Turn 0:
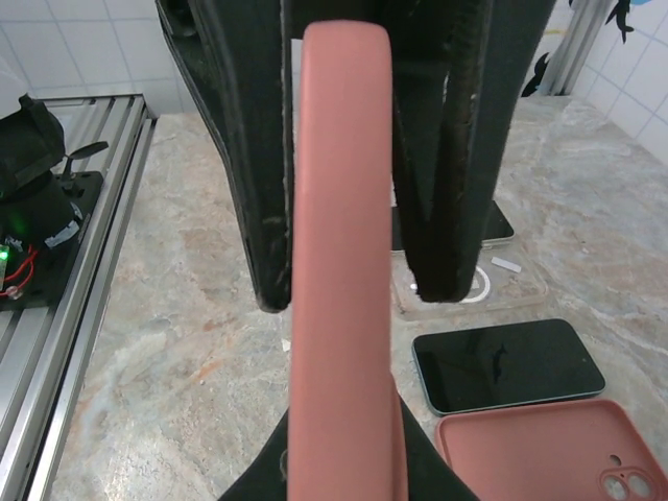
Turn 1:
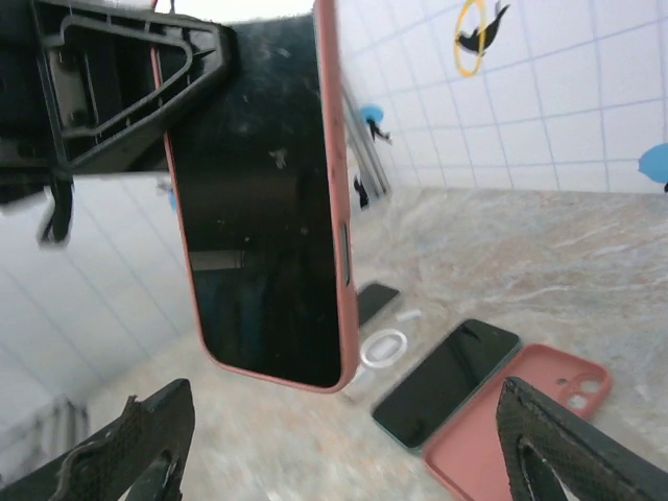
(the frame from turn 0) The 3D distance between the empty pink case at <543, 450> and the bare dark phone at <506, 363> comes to 2.7 inches.
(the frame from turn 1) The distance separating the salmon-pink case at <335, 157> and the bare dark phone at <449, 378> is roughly 11.9 inches.
